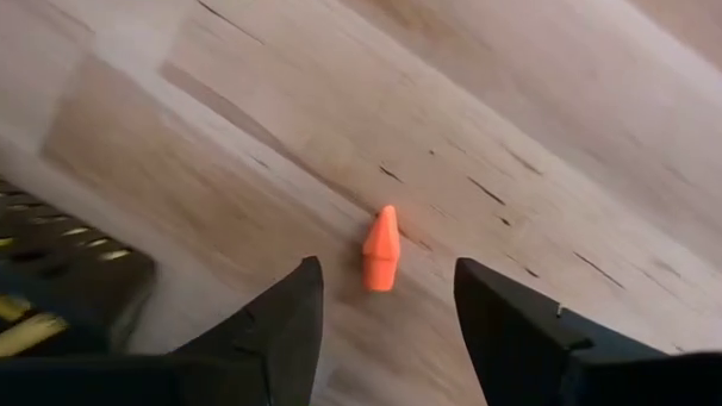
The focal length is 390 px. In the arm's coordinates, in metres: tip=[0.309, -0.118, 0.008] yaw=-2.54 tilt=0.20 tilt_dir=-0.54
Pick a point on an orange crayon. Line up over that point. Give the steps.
Orange crayon: pixel (381, 249)
Spot straight below the gripper: (396, 262)
Gap right in the image ≈ -0.004 m
Gap up in the image ≈ 0.004 m
Image right, in the arm's axes = (cos(yaw), sin(yaw)) = (cos(-2.54), sin(-2.54)) = (-0.824, -0.566)
Image up, in the arm's axes = (-sin(yaw), cos(yaw)) = (0.566, -0.824)
Move = gap right × image right + gap up × image up = -0.004 × (-0.824, -0.566) + 0.004 × (0.566, -0.824) = (0.006, -0.001) m
Target = tip + move = (0.309, -0.118) + (0.006, -0.001) = (0.315, -0.119) m
Length of the move = √(0.006² + (-0.001)²) = 0.006 m
Lined up before the move (within 0.02 m)? 0.006 < 0.02, so yes
